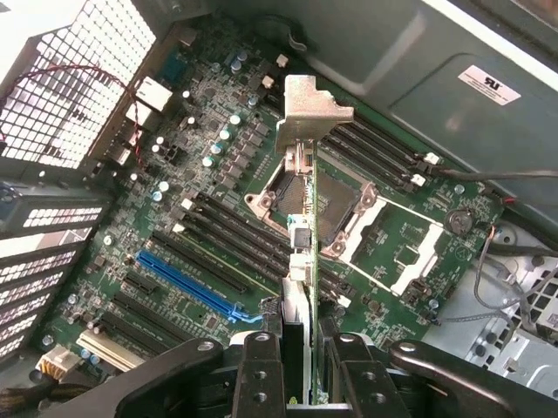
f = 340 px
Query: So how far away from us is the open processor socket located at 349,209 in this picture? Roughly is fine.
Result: around 29 cm
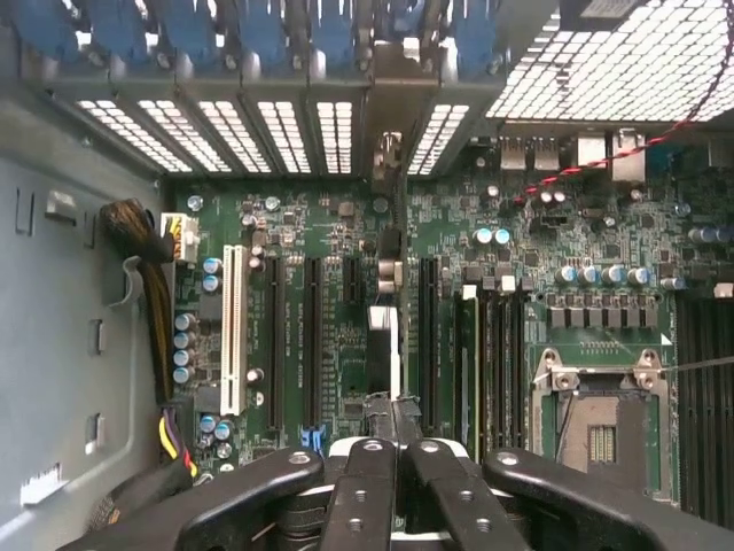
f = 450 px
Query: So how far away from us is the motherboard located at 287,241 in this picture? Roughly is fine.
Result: around 24 cm
